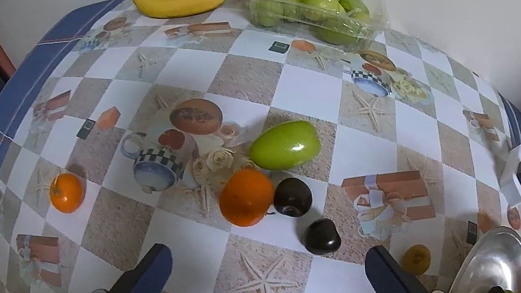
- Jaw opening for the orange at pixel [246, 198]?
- 3.2 cm
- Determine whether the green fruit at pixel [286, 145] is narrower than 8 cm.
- yes
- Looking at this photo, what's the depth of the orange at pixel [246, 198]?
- 14.6 cm
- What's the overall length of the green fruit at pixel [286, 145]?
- 5.3 cm
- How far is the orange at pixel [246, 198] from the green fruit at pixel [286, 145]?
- 4.9 cm
